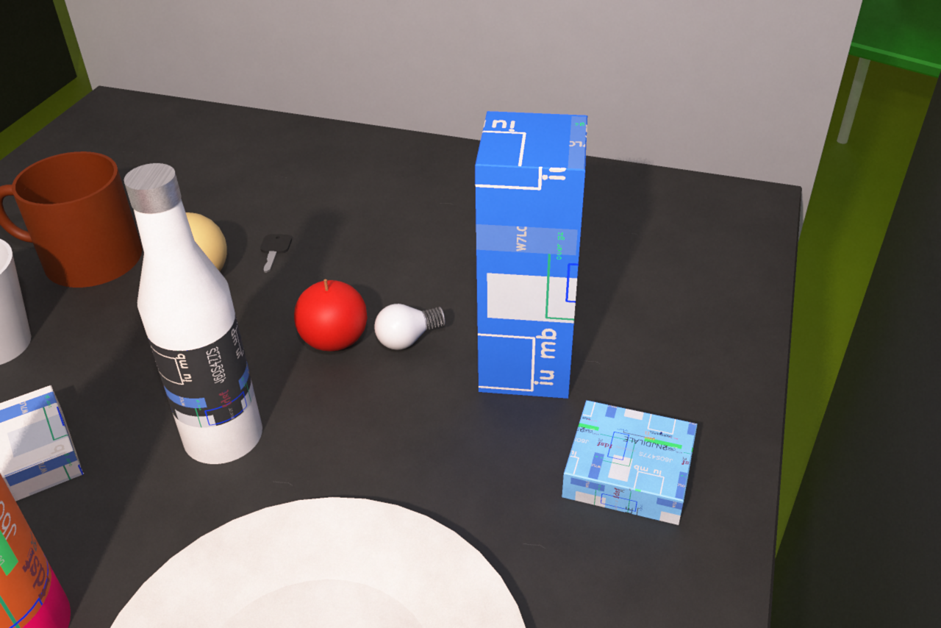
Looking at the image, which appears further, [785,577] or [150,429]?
[785,577]

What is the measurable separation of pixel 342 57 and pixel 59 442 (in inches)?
21.35

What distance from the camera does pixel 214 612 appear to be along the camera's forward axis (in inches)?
22.96

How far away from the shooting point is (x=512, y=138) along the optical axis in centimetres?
62.4

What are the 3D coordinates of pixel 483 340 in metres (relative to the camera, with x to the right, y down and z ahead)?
(0.010, 0.020, 0.699)

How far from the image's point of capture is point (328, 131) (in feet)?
3.47

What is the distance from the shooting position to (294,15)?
1009mm

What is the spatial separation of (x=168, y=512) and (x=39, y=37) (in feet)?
8.73

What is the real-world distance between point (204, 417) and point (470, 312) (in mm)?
259

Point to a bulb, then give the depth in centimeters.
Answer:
[405, 324], 75.2 centimeters

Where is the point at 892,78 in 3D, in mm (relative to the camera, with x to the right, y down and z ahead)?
(1348, -754, 2945)

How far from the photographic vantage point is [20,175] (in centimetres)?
82.7

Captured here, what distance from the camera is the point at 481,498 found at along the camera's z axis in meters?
0.66

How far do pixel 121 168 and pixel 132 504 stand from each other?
476mm

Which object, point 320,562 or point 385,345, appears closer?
point 320,562

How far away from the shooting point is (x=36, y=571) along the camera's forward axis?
544 millimetres

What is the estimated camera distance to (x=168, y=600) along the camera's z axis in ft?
1.91

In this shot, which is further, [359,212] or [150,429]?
[359,212]
